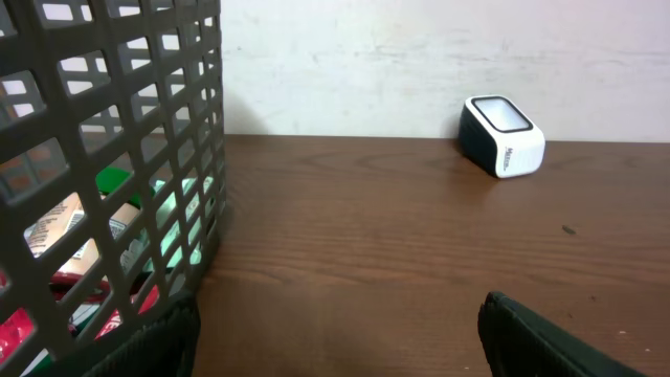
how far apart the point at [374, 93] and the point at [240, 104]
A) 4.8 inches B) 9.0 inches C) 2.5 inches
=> B
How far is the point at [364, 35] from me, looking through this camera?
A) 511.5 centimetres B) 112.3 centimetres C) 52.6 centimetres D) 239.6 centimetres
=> C
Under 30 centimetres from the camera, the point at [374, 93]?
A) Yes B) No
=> B
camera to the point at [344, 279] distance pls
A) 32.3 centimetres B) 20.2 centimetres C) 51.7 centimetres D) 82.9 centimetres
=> A
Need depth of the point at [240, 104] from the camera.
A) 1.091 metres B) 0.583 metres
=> B
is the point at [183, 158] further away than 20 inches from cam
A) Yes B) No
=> B
